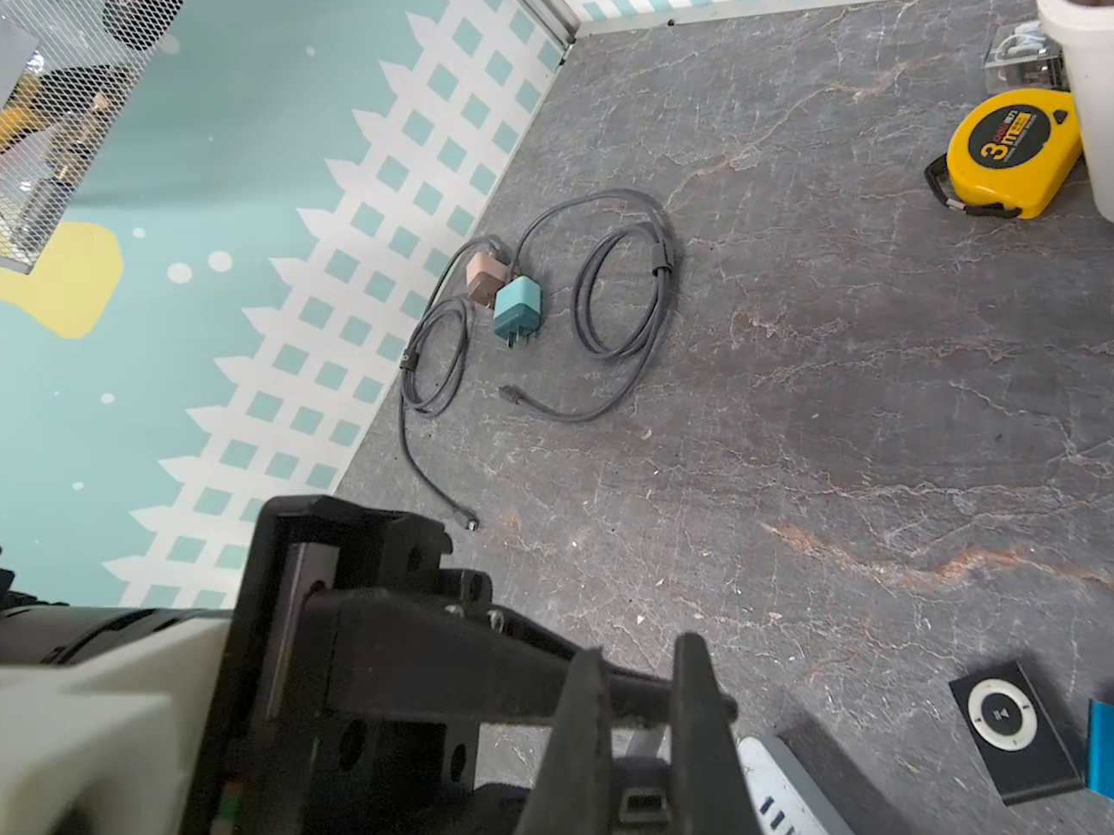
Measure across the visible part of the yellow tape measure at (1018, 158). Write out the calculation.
Physical size: about 5.8 cm
Edges: (966, 117), (1057, 188)
Size in the image = sqrt((1057 - 966)^2 + (188 - 117)^2) = 115 px
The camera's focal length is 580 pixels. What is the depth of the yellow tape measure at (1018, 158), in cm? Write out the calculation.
Depth = focal length * physical size / size in the image = 580 * 5.8 / 115 = 29.3 cm
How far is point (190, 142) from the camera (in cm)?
56.6
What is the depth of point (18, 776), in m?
0.05
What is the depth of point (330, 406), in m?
0.73
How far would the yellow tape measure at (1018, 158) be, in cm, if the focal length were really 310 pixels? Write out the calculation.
Depth = focal length * physical size / size in the image = 310 * 5.8 / 115 = 15.6 cm
